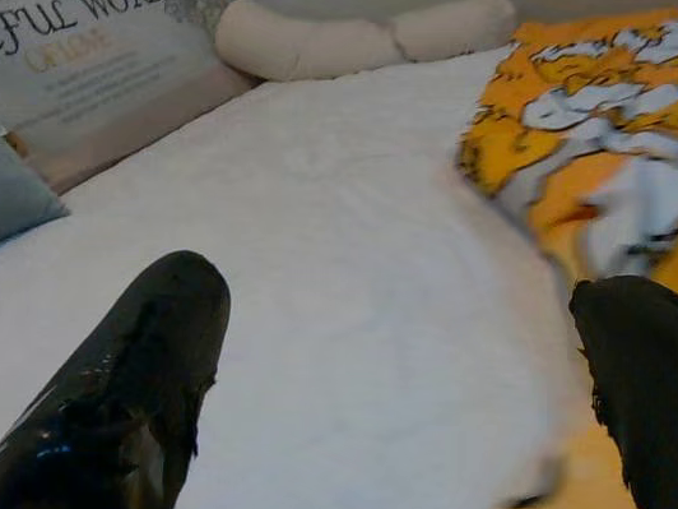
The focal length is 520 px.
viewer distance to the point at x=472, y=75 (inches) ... 36.6
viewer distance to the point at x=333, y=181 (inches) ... 27.2
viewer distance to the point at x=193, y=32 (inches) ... 49.9
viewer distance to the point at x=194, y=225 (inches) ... 27.3
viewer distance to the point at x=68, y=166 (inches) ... 38.7
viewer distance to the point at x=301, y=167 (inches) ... 30.3
